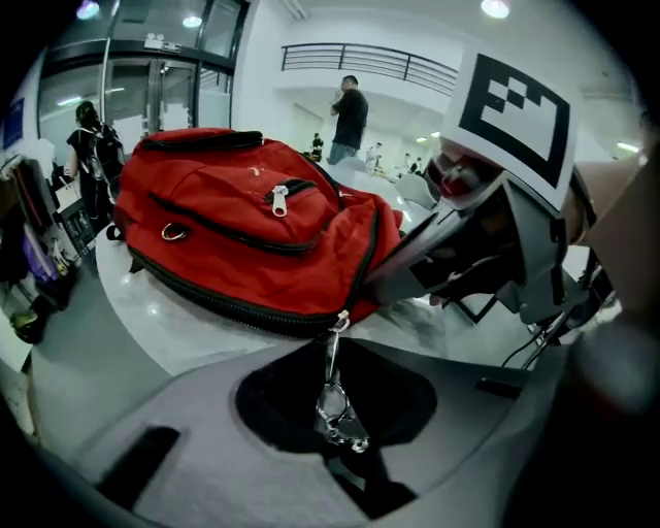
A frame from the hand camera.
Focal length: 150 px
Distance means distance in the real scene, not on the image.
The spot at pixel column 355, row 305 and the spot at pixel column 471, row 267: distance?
The segment joining the spot at pixel column 355, row 305 and the spot at pixel column 471, row 267 has a length of 9.0 cm.
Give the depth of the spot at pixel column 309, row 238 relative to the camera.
Measured from the camera, the spot at pixel column 309, row 238 is 16.3 cm away.
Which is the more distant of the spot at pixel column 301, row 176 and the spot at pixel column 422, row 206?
Of the spot at pixel column 301, row 176 and the spot at pixel column 422, row 206, the one with the larger depth is the spot at pixel column 422, row 206.
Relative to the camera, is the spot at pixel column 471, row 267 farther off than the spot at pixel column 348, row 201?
No
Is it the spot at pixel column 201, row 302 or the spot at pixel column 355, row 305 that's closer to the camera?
When the spot at pixel column 201, row 302 and the spot at pixel column 355, row 305 are compared by distance to the camera, the closer is the spot at pixel column 201, row 302.
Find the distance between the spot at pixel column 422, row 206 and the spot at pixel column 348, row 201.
The vector from the spot at pixel column 422, row 206 to the spot at pixel column 348, row 201 has a length of 142.4 cm.
